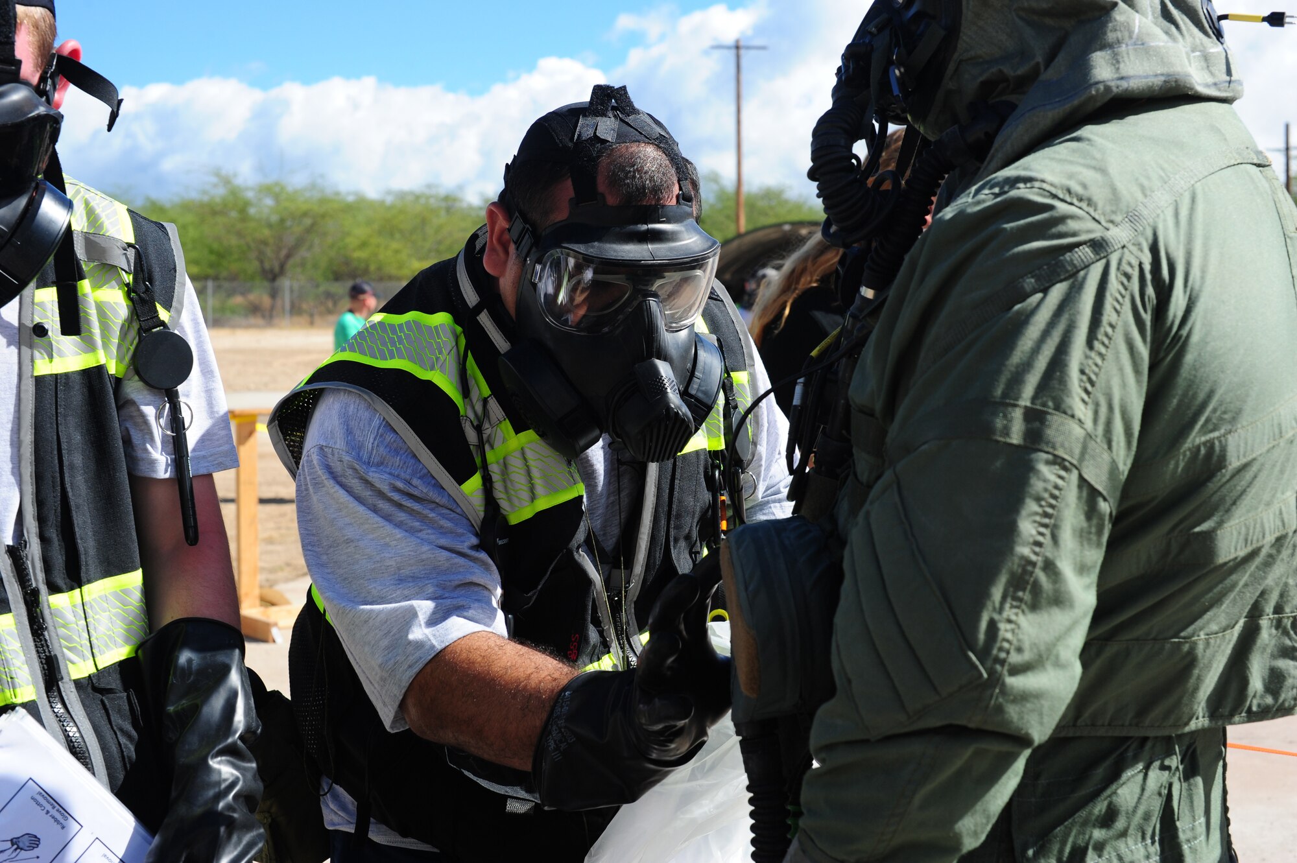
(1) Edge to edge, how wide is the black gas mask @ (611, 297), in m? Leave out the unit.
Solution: 0.171
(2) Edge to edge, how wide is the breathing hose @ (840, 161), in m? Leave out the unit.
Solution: 0.050
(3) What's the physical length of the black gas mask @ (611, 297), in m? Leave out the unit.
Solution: 0.331
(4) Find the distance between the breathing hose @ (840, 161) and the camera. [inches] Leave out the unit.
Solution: 47.3
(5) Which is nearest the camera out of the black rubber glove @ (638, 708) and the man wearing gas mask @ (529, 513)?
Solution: black rubber glove
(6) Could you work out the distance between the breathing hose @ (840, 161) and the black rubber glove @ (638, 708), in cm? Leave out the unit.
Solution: 44.2
